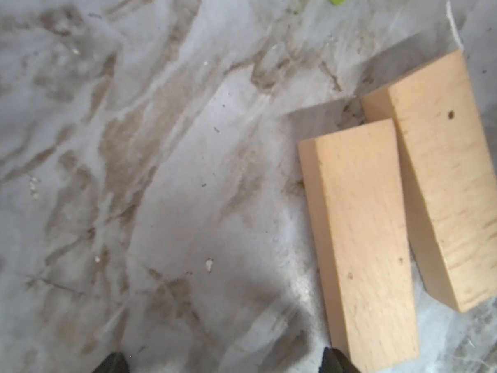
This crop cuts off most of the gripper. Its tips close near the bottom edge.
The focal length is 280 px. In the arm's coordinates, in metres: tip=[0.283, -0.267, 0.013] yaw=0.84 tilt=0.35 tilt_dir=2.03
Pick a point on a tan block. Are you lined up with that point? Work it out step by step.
Tan block: at (365, 241)
Going straight down, the gripper lands at: (220, 357)
Offset right in the image ≈ 0.043 m
Offset up in the image ≈ 0.043 m
Image right, in the arm's axes = (cos(yaw), sin(yaw)) = (cos(0.84), sin(0.84)) = (0.667, 0.745)
Image up, in the arm's axes = (-sin(yaw), cos(yaw)) = (-0.745, 0.667)
Move = offset right × image right + offset up × image up = 0.043 × (0.667, 0.745) + 0.043 × (-0.745, 0.667) = (-0.003, 0.061) m
Target = tip + move = (0.283, -0.267) + (-0.003, 0.061) = (0.280, -0.206) m
Length of the move = √((-0.003)² + 0.061²) = 0.061 m
Lined up (within 0.02 m)? 0.061 ≥ 0.02, so no
